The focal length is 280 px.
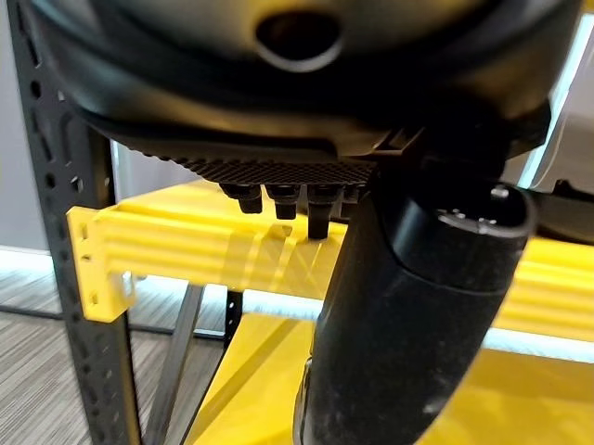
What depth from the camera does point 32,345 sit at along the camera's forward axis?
2.520 ft

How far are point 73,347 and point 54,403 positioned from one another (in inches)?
20.70

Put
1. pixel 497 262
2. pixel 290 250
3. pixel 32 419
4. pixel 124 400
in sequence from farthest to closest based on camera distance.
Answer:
1. pixel 32 419
2. pixel 124 400
3. pixel 290 250
4. pixel 497 262

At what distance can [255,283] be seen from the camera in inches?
9.28

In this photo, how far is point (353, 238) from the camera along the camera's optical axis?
0.240ft

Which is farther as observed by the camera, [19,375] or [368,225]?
[19,375]

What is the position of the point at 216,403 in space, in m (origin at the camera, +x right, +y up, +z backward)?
(-0.179, -0.323, -0.533)

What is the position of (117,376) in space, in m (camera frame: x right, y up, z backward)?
(-0.211, -0.156, -0.304)

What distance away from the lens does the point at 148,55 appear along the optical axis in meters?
0.045

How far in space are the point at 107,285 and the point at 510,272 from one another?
28.8 centimetres

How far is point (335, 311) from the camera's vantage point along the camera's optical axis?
0.077m

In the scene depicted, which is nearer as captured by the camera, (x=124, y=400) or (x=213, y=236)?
(x=213, y=236)

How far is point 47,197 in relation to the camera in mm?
237

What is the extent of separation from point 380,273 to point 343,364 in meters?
0.029

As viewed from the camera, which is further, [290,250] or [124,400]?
[124,400]

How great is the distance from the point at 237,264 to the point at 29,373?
2.793 feet

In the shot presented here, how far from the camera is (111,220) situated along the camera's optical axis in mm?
223

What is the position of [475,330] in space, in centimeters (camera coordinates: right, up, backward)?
(3.5, -2.1, -6.0)

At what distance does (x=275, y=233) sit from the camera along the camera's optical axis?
0.724ft

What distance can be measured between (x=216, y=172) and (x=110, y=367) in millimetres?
332

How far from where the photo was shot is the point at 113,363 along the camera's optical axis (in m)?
0.298

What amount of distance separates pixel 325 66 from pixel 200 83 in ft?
0.071

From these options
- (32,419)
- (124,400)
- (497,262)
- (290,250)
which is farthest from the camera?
(32,419)
